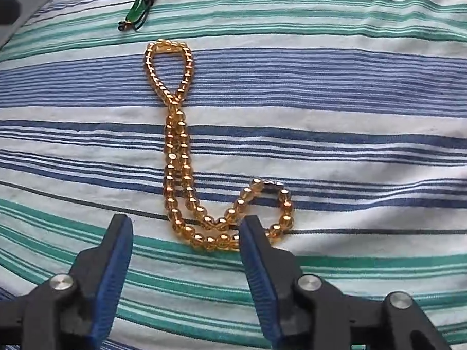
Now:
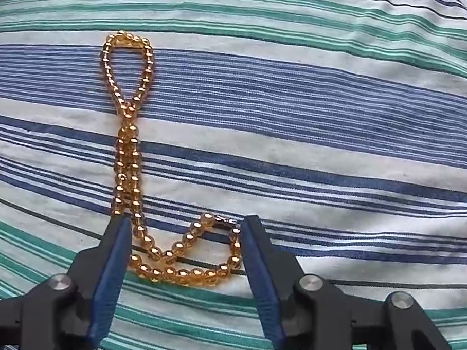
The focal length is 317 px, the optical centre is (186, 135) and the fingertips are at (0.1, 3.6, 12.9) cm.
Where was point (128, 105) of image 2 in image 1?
[173, 97]
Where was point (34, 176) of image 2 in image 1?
[85, 169]
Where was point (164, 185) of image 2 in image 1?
[212, 160]
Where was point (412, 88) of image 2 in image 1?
[425, 57]
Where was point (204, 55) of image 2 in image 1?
[238, 51]
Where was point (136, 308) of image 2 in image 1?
[190, 281]
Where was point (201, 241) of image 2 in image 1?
[251, 206]
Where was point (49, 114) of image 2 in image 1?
[98, 115]
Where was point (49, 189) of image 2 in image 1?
[101, 178]
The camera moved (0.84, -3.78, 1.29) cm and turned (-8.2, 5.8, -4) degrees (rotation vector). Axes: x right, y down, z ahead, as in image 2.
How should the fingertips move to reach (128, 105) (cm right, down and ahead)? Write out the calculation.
Same point in image 1: (173, 97)
Lens distortion: small
Corrected for the turn = (173, 97) rotated by (8.2, -5.8, 4) degrees = (144, 47)
Parallax in y = 47 - 105 = -58 px
Pixels from centre = 47 - 135 = -88 px
Depth = (focal length * move down - pixels from centre * move ahead) / parallax = (317 * (-3.78) - (-88) * 1.29) / (-58) = (-1198.26 - (-113.52)) / (-58) = -1084.74 / (-58) = 18.7 cm
Right of the camera = (x - centre x) * depth / focal length = (128 - 186) * 18.7 / 317 = -3.4 cm
Down from the camera = (y - centre y) * depth / focal length = (105 - 135) * 18.7 / 317 = -1.8 cm
From the fingertips = (right, down, depth) - fingertips = (-3.4, -1.8, 18.7) - (0.1, 3.6, 12.9) = (-3.5, -5.4, 5.8) cm
Between the fingers? no
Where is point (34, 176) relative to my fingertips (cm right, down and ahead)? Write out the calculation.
Same point in image 1: (85, 169)
Lens distortion: large, but it mostly cancels out here
Corrected for the turn = (85, 169) rotated by (8.2, -5.8, 4) degrees = (48, 115)
Parallax in y = 115 - 176 = -61 px
Pixels from centre = 115 - 135 = -20 px
Depth = (focal length * move down - pixels from centre * move ahead) / parallax = (317 * (-3.78) - (-20) * 1.29) / (-61) = (-1198.26 - (-25.8)) / (-61) = -1172.46 / (-61) = 19.2 cm
Right of the camera ~ -10.0 cm
Down from the camera ~ 2.7 cm
From the fingertips = (right, down, depth) - fingertips = (-10.0, 2.7, 19.2) - (0.1, 3.6, 12.9) = (-10.1, -0.9, 6.3) cm
Between the fingers? no
